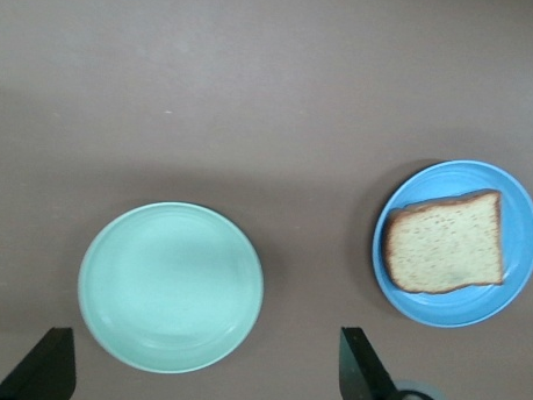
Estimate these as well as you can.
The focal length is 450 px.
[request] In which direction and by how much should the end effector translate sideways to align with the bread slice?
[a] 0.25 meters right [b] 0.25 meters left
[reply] a
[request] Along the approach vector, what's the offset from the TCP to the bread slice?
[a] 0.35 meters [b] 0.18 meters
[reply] a
